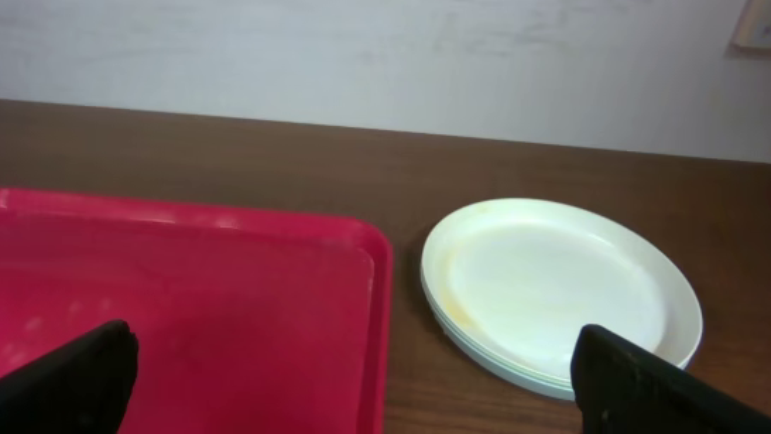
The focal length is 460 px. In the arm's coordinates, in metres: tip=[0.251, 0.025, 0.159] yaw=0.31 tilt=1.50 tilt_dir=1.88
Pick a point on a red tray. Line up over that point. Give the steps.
Red tray: at (247, 290)
Where the gripper would land: below the image
Gap right in the image ≈ -0.075 m
Gap up in the image ≈ 0.197 m
Image right, in the arm's axes = (cos(yaw), sin(yaw)) = (cos(0.31), sin(0.31)) = (0.952, 0.305)
Image up, in the arm's axes = (-sin(yaw), cos(yaw)) = (-0.305, 0.952)
Move = gap right · image right + gap up · image up = -0.075 · (0.952, 0.305) + 0.197 · (-0.305, 0.952) = (-0.131, 0.165) m
Target = tip + move = (0.251, 0.025) + (-0.131, 0.165) = (0.120, 0.190) m
Length of the move = √((-0.131)² + 0.165²) = 0.211 m
Already lined up (within 0.02 m)? 0.211 ≥ 0.02, so no
